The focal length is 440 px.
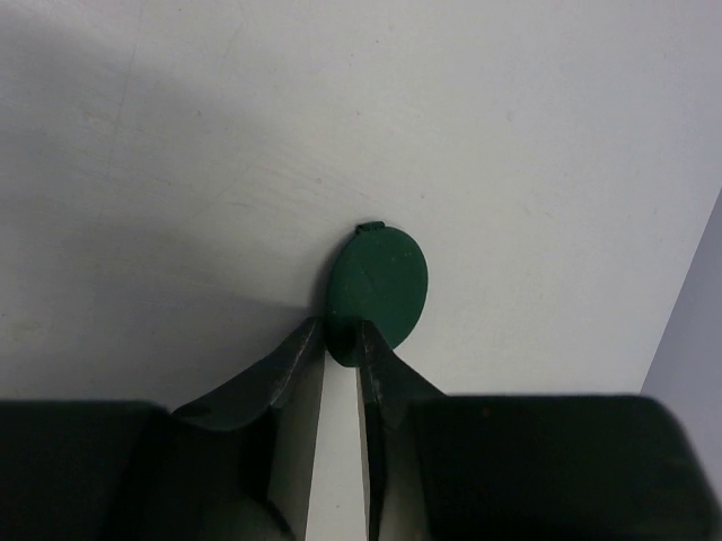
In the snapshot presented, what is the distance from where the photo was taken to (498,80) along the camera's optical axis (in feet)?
0.58

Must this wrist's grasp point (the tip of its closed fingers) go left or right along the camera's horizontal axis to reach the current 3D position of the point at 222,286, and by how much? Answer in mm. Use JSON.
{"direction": "left", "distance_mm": 32}

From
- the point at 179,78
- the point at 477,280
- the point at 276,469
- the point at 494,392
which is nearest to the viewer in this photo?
the point at 276,469

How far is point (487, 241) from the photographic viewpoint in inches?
8.09

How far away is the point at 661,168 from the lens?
1.095ft

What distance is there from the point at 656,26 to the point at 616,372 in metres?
0.29

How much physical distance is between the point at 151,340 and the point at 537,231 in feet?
0.64

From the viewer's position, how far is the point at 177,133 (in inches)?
4.13

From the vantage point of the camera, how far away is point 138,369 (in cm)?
11.5

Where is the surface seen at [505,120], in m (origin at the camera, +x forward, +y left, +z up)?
(0.188, -0.064, 0.068)

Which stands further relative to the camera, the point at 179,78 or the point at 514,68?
the point at 514,68

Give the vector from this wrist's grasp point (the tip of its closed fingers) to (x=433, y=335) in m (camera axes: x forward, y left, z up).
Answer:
(0.049, -0.040, -0.009)

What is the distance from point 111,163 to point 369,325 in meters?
0.08

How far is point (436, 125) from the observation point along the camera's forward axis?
0.530 feet

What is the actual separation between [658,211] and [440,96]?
29.4 centimetres

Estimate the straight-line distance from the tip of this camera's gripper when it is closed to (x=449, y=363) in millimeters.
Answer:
86

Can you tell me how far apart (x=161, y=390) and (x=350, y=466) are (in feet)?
0.31

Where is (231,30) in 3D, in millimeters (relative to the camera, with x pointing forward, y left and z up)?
(106, 30, 60)

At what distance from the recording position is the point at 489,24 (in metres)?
0.17

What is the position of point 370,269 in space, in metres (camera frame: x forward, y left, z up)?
(0.152, -0.005, 0.003)

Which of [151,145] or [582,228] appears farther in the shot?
[582,228]

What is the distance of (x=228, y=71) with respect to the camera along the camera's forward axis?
0.11 meters

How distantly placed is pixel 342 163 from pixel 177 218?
54 millimetres

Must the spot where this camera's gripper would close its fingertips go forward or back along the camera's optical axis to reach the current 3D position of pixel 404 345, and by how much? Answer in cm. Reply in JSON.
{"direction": "forward", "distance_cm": 3.7}

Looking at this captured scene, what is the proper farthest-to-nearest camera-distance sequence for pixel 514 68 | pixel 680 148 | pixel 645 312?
pixel 645 312 > pixel 680 148 > pixel 514 68

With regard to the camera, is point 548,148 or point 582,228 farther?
point 582,228

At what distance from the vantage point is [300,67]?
12.1 cm
